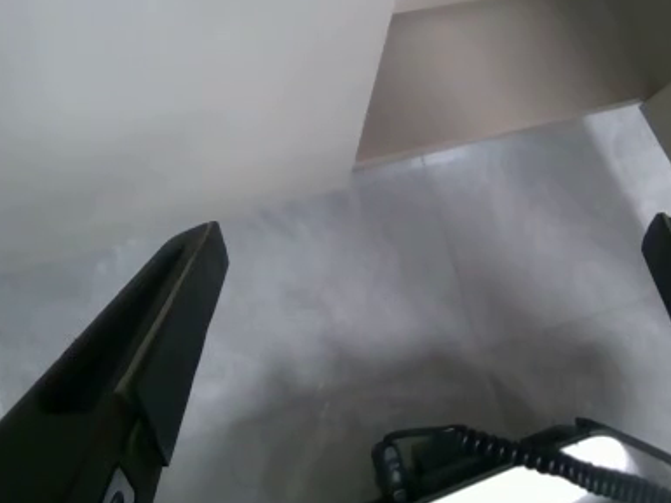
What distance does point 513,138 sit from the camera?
0.750 meters

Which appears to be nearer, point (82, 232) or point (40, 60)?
point (40, 60)

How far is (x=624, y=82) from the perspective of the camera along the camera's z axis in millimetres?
629

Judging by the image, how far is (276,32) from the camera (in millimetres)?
278

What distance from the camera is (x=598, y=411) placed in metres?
0.701

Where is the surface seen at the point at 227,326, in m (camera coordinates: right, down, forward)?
(-0.125, 0.088, 0.685)

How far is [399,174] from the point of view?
729 millimetres

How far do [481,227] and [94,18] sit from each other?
0.575m

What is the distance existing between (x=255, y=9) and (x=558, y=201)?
59.2 cm

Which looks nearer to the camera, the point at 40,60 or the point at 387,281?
the point at 40,60

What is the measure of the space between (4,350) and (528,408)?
616mm

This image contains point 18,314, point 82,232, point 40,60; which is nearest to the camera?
point 40,60

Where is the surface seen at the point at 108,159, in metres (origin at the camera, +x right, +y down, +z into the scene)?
(-0.140, -0.058, 0.371)

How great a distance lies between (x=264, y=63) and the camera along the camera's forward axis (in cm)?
30.4

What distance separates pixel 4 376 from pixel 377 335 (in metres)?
0.418

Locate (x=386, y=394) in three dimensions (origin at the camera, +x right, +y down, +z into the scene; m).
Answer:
(0.062, 0.174, 0.685)

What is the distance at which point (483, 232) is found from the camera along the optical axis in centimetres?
72.6

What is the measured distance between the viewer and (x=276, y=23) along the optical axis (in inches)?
10.59

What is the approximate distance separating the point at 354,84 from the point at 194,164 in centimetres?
13.6

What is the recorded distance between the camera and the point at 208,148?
40.1cm

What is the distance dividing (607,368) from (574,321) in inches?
3.00

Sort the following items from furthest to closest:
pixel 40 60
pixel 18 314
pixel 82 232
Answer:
1. pixel 18 314
2. pixel 82 232
3. pixel 40 60
